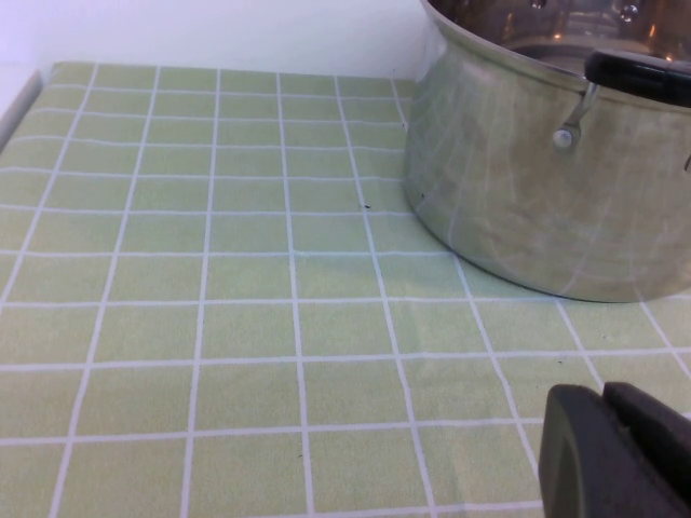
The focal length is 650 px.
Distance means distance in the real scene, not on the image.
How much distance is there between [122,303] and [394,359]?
14.6cm

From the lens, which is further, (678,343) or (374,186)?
(374,186)

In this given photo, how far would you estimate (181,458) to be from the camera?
0.913ft

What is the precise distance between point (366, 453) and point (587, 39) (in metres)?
0.357

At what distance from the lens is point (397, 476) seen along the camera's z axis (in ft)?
0.918

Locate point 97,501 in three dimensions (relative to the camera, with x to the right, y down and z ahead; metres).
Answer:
(-0.097, 0.093, 0.261)

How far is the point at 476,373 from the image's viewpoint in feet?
1.077

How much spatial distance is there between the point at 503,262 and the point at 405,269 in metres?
0.057

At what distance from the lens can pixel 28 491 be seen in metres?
0.261

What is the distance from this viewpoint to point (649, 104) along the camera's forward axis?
0.911 ft

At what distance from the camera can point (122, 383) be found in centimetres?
30.6

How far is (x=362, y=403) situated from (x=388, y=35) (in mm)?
376

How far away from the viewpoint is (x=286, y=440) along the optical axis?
11.37 inches

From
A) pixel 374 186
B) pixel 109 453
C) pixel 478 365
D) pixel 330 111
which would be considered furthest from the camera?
pixel 330 111

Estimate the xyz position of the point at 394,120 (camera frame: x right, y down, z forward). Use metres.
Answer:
(0.044, -0.121, 0.536)

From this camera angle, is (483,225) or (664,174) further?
(483,225)

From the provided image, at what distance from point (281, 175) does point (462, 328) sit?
0.588 feet

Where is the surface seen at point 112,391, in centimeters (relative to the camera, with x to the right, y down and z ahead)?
(-10.5, 5.7, 30.2)

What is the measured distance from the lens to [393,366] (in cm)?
32.8

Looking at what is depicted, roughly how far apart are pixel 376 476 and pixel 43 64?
0.474 meters

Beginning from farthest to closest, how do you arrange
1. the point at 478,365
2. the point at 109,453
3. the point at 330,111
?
the point at 330,111, the point at 478,365, the point at 109,453

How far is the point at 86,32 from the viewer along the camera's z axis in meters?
0.551
